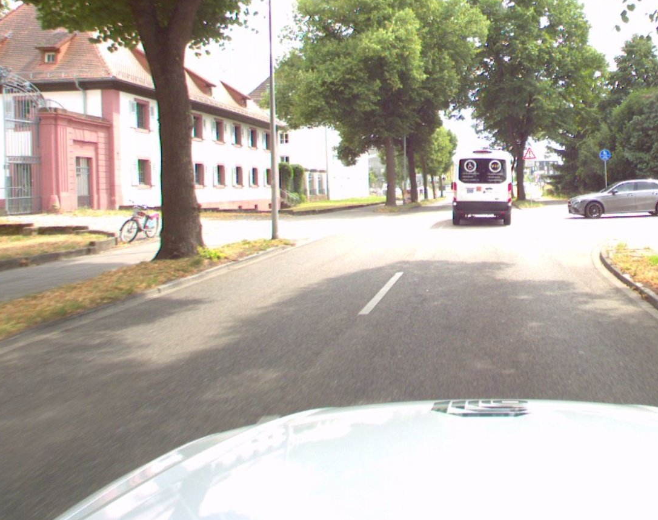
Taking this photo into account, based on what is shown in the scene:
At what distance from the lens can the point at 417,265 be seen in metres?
10.7

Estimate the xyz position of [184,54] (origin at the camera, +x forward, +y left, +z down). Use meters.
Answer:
(11.60, 2.60, -3.83)

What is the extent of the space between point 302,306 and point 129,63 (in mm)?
31492

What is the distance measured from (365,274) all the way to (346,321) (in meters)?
3.18

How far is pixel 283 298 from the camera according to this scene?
8474 millimetres

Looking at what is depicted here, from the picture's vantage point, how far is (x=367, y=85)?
29859mm

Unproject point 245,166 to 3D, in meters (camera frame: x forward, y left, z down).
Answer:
(47.20, 5.87, -7.07)

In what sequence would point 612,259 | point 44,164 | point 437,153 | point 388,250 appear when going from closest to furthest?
point 612,259 → point 388,250 → point 44,164 → point 437,153

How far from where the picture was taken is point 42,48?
32.3 m

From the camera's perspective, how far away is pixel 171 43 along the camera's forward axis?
36.3ft

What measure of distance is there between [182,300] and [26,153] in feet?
90.0

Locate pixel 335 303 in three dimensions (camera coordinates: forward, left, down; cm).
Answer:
(771, -15, 53)

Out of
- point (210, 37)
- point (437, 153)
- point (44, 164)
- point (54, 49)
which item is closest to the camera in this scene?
point (210, 37)

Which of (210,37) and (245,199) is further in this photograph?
(245,199)

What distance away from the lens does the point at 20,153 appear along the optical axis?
3295 cm

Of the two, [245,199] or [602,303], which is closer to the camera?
[602,303]

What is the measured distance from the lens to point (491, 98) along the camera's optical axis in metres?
40.6

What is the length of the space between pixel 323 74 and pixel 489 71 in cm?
1968

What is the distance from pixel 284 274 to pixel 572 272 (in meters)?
4.89

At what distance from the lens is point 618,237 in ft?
42.0

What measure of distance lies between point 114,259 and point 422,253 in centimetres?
668

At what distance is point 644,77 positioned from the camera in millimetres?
39049
